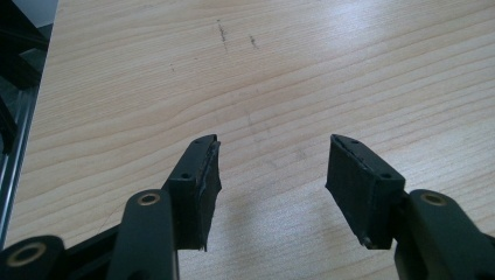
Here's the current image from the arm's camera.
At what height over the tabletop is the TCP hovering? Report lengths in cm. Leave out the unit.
2.6
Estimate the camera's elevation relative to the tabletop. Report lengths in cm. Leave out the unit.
12.7
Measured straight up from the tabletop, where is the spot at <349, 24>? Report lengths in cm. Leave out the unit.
0.0
